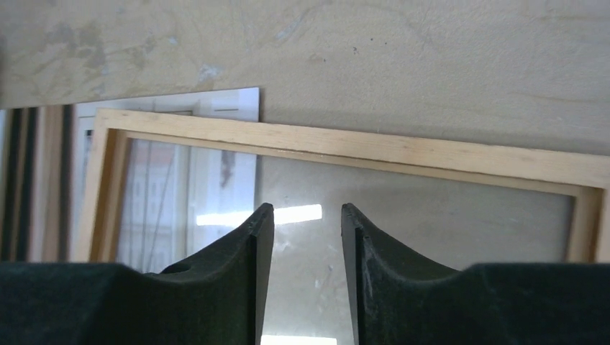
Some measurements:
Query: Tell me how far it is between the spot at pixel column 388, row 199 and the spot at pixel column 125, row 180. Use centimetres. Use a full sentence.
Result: The segment joining the spot at pixel column 388, row 199 and the spot at pixel column 125, row 180 has a length of 20.9 centimetres.
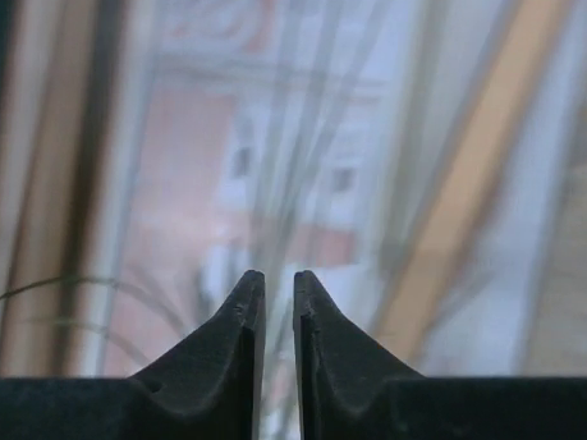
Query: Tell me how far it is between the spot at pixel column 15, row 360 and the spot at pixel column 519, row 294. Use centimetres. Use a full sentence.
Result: The segment joining the spot at pixel column 15, row 360 and the spot at pixel column 519, row 294 has a length of 21.8 centimetres.
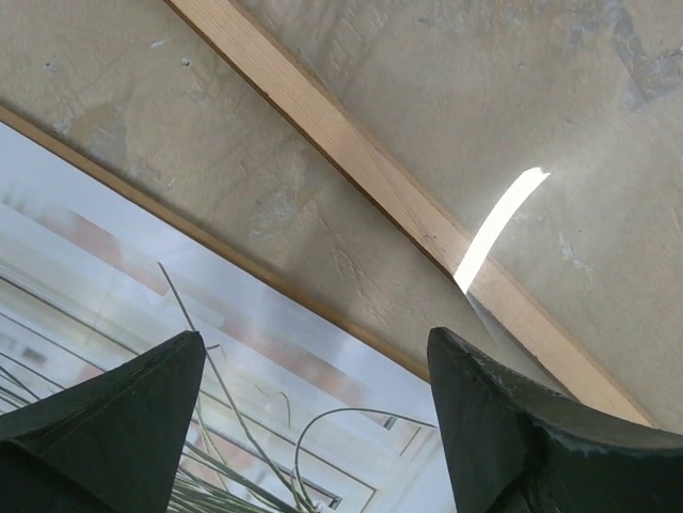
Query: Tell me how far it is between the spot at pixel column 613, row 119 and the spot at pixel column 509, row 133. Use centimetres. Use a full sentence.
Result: The segment joining the spot at pixel column 613, row 119 and the spot at pixel column 509, row 133 has a length of 4.7 centimetres.
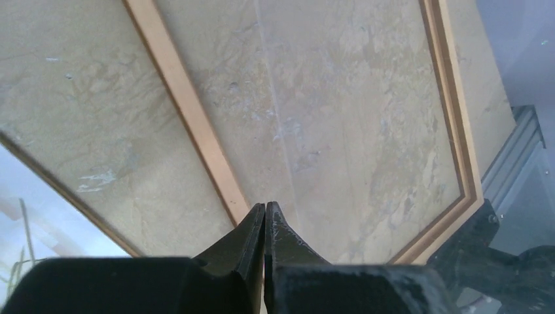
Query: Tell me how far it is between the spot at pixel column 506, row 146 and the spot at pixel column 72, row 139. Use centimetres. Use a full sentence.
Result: The segment joining the spot at pixel column 506, row 146 and the spot at pixel column 72, row 139 has a length of 58.8 centimetres.
